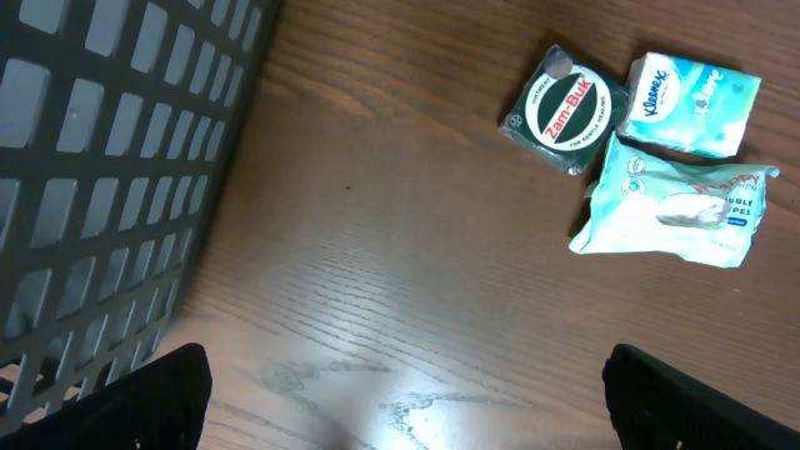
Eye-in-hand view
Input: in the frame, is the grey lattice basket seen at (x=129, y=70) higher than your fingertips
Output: Yes.
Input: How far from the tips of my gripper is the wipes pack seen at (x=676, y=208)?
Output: 245 millimeters.
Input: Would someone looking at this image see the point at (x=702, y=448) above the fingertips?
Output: No.
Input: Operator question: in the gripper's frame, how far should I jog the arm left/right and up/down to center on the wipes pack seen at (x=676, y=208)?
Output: 176 millimeters right / 31 millimeters down.
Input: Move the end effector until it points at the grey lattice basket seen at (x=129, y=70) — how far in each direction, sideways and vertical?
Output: 104 millimeters left / 58 millimeters up.
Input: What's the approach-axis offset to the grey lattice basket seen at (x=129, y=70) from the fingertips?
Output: 94 millimeters.
